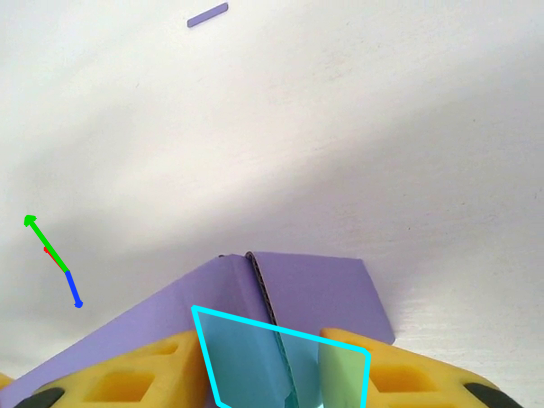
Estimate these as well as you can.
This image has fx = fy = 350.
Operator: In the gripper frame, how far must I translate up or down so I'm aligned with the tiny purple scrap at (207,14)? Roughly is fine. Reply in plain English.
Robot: Looks like 9cm up.
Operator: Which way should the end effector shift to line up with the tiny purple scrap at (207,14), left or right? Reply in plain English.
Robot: Hmm, left.
